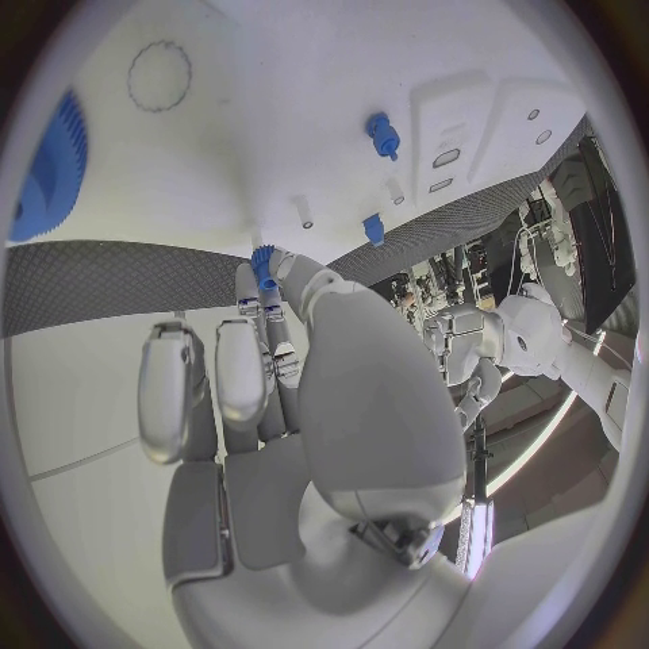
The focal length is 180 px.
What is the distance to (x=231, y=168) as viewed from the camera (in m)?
0.07

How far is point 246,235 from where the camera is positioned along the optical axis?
125 mm

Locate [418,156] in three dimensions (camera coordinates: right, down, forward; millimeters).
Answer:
(70, -94, 96)

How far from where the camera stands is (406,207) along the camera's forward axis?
16.7cm

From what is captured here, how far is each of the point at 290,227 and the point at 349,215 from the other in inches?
2.25

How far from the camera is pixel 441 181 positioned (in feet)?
0.42

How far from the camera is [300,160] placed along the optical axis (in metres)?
0.09

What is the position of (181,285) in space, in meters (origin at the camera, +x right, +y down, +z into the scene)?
(-0.133, -0.030, 0.148)

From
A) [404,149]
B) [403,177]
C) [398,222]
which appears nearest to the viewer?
[404,149]

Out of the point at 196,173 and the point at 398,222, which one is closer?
the point at 196,173

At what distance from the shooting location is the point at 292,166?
0.09m

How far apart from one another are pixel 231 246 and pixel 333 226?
0.09 meters

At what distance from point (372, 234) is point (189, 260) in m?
0.17

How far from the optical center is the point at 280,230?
0.453 ft

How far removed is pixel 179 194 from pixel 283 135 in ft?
0.19

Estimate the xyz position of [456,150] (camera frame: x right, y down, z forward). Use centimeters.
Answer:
(10.3, -10.4, 8.9)

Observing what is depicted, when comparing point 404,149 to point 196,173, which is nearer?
point 196,173

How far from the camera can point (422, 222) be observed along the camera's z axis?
0.22 m

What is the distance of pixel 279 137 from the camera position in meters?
0.07

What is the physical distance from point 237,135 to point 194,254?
0.280 ft

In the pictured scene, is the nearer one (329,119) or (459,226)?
(329,119)

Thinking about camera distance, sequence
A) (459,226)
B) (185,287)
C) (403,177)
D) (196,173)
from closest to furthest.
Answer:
(196,173) < (403,177) < (185,287) < (459,226)
